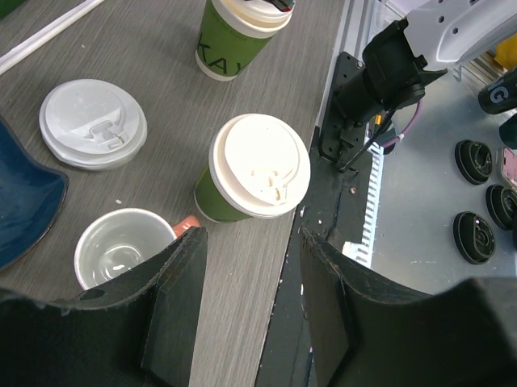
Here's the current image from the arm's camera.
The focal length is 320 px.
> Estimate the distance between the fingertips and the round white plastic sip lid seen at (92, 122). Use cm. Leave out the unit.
21.9
